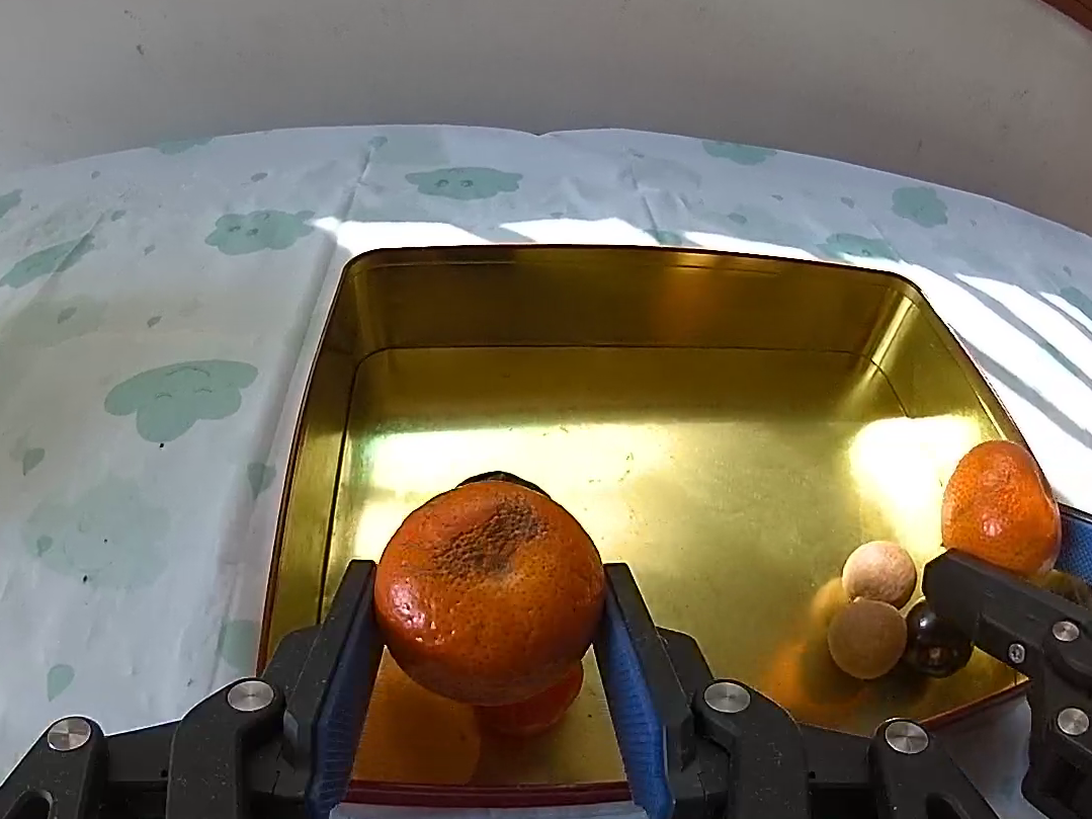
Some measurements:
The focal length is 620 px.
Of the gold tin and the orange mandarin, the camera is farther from the gold tin.
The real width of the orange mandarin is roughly 3.8 centimetres.
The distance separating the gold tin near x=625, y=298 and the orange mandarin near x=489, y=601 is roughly 16.7 centimetres.
